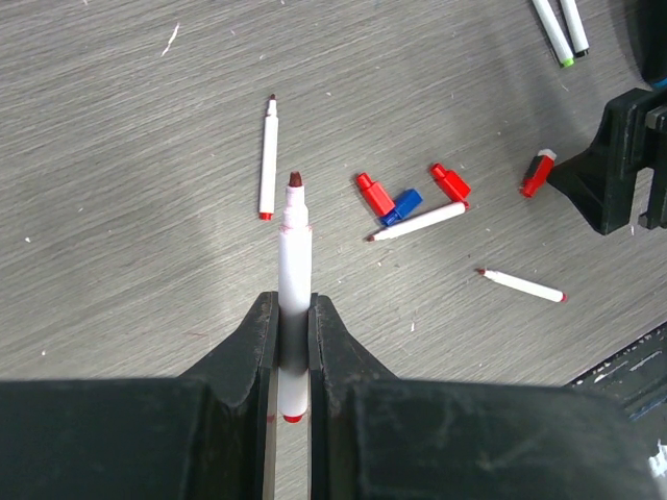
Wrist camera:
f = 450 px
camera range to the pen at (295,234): 11.5 centimeters
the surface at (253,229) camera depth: 31.3 centimeters
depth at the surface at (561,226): 40.1 centimeters
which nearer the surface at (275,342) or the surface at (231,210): the surface at (275,342)
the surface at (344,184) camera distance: 33.4 centimeters
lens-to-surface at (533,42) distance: 38.4 centimeters
